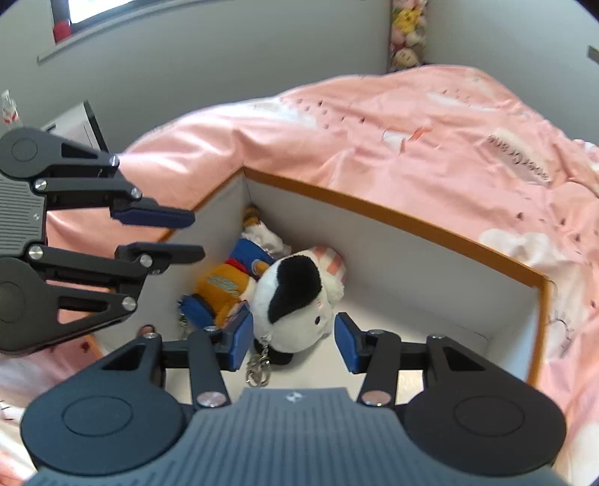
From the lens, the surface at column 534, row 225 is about 27 cm away.
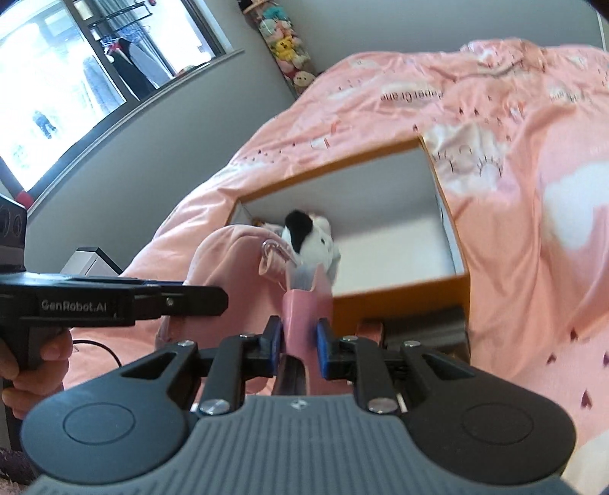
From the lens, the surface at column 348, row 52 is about 179 cm away.
